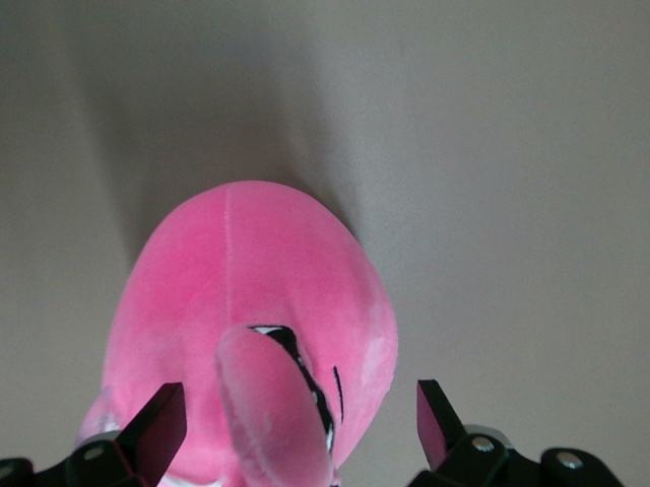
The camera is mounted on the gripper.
Homework: in the wrist camera image, how far above or below the gripper axis is the toy at (256, 304) in cm? 3.3 cm up.
What depth would a depth sensor at the camera report for the toy at (256, 304) in cm? 17.2 cm.
Do we move right or left to line up with the toy at (256, 304)? Left.
